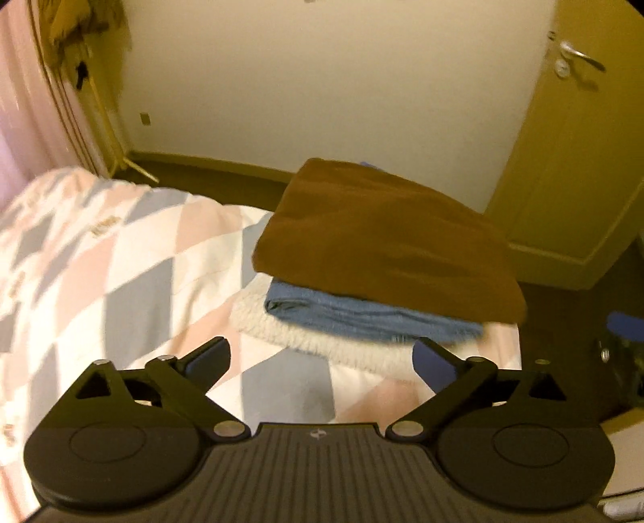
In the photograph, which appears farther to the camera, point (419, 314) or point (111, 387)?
point (419, 314)

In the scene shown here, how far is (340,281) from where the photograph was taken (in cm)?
30.3

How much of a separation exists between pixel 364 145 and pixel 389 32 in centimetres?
53.6

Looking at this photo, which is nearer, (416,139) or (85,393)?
(85,393)

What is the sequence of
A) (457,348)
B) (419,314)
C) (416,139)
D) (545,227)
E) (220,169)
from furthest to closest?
(220,169), (416,139), (545,227), (457,348), (419,314)

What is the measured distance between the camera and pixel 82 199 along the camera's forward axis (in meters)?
0.625

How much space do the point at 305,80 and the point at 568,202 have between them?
1151 millimetres

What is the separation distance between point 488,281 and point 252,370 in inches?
12.59

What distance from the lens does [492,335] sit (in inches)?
16.70

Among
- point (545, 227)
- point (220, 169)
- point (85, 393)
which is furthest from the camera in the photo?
point (220, 169)

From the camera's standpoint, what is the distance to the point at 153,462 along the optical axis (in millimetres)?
47

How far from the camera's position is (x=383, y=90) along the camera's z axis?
1.013m

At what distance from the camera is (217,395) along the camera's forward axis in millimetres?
375

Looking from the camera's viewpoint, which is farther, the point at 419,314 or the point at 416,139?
the point at 416,139

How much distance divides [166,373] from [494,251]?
361 mm

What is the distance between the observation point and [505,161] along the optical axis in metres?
1.026

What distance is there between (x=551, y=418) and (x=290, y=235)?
11.57 inches

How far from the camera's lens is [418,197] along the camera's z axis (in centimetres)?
37.2

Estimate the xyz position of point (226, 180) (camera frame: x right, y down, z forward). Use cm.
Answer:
(-53.9, -56.3, 166.7)

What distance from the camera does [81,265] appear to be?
436 millimetres

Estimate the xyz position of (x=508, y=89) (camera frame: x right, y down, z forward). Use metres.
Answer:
(0.693, -0.679, 0.786)

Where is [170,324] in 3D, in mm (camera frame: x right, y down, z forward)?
(-230, 75, 429)

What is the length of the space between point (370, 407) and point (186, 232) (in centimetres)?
42.4
